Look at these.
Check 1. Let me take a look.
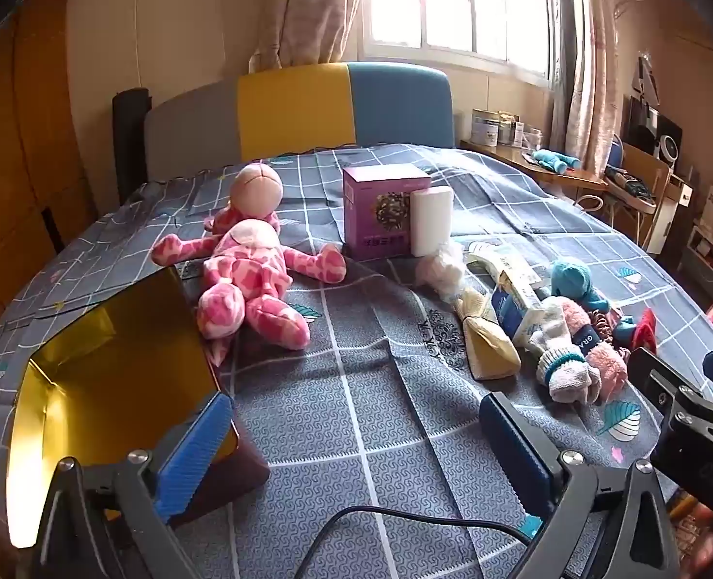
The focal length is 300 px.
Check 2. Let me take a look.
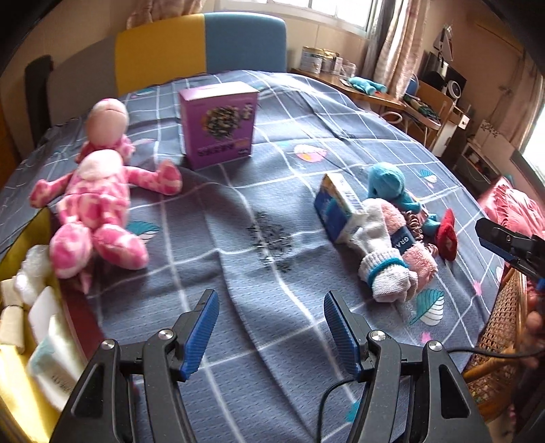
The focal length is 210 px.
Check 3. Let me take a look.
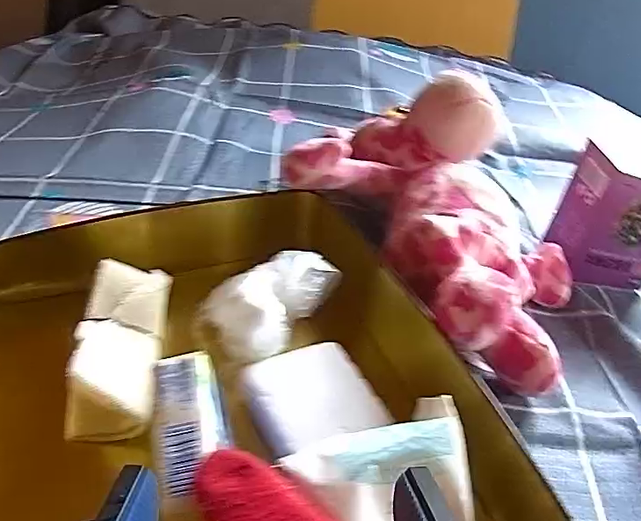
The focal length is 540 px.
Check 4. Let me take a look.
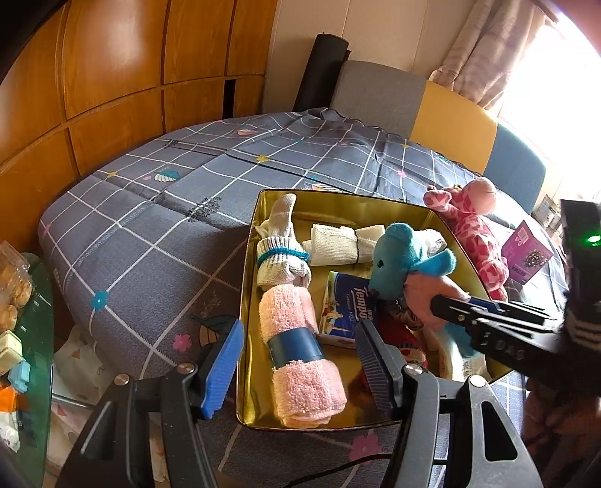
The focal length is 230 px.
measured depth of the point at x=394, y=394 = 2.6 in
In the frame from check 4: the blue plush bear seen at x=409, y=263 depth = 7.1 in
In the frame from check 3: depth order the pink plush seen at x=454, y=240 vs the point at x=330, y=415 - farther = the pink plush seen at x=454, y=240
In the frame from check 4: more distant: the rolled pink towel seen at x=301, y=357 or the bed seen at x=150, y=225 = the bed
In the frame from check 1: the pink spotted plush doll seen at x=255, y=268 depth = 10.9 in
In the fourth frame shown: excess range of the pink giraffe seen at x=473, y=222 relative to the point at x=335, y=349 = 3.3 in
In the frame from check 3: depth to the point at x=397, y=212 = 14.4 in
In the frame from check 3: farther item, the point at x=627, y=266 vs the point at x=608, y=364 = the point at x=627, y=266
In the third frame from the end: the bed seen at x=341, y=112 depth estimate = 18.8 in
